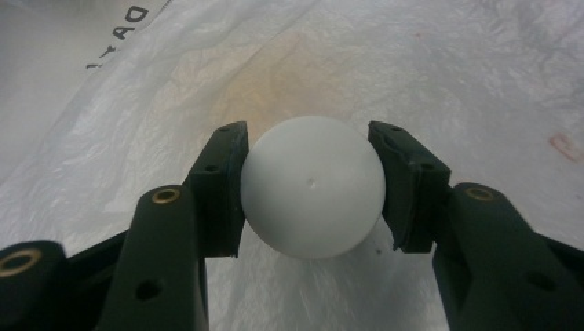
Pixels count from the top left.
Range to the white ball located at (313, 186)?
Answer:
74 mm
Range to the spot at (395, 166)?
Answer:
74 mm
Range to the spot at (46, 163)?
Answer:
208 mm
Range to the spot at (69, 139)?
Answer:
211 mm
Range to the spot at (383, 166)?
Answer:
81 mm
Range to the spot at (462, 175)?
Answer:
137 mm
what's the real distance the spot at (462, 175) to the white ball located at (313, 186)
Answer:
96 mm
Does the gap between the lens and the spot at (444, 48) exceed 400 mm? True or false?
Answer:
false
